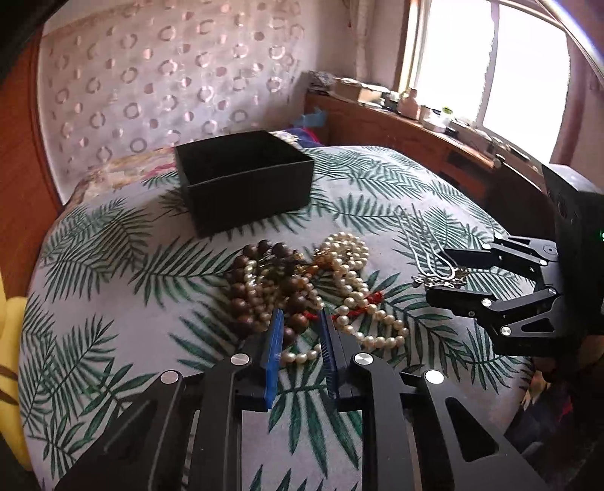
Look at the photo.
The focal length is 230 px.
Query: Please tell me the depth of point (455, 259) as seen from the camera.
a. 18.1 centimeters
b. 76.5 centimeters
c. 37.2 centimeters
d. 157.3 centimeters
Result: a.
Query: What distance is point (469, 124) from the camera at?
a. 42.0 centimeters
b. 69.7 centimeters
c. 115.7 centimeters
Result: c.
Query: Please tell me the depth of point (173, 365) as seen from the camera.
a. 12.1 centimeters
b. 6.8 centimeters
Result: a.
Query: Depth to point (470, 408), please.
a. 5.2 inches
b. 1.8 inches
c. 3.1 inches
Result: b.
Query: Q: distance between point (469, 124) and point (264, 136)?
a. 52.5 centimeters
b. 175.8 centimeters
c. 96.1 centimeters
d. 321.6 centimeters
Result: b.
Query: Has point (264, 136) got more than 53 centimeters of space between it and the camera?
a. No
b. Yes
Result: a.
